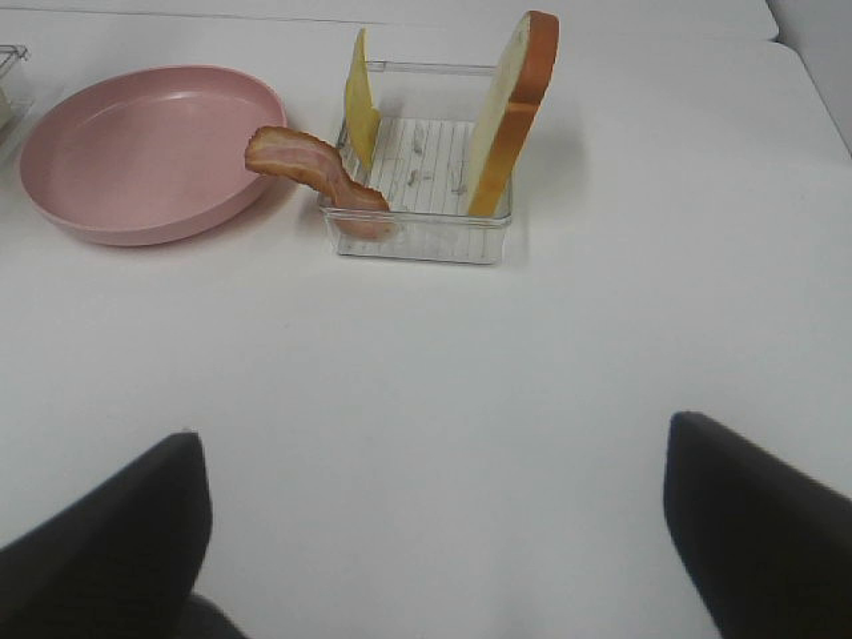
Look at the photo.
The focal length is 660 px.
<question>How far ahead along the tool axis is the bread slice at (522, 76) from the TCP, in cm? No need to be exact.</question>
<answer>33cm</answer>
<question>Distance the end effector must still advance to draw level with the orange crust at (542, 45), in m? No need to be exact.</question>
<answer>0.33m</answer>
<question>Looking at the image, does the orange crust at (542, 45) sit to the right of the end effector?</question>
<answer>yes</answer>
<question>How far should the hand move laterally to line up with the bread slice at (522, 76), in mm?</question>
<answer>right: 65mm</answer>
